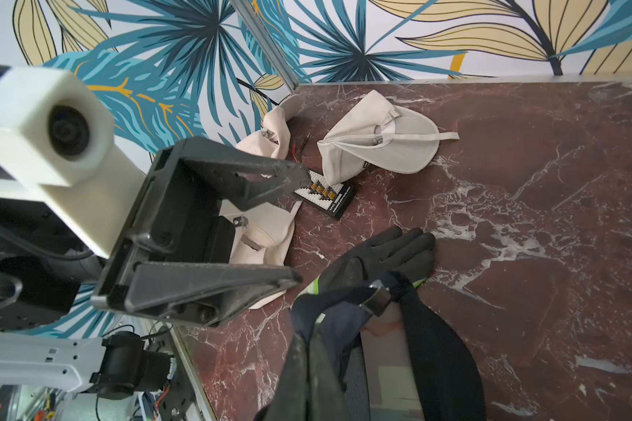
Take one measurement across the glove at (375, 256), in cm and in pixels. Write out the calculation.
Real span ~ 15.1 cm
Opposite edges: (334, 261), (433, 251)
Apparent span = sqrt((433 - 334)**2 + (261 - 251)**2) = 100 px
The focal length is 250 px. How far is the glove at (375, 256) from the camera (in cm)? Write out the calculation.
Depth = focal length * real span / apparent span = 250 * 15.1 / 100 = 37.8 cm
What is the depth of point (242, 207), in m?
0.20
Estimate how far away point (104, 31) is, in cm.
53.2
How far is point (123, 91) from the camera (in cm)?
58.3
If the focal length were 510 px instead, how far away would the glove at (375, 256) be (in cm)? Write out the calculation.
Depth = focal length * real span / apparent span = 510 * 15.1 / 100 = 77.0 cm
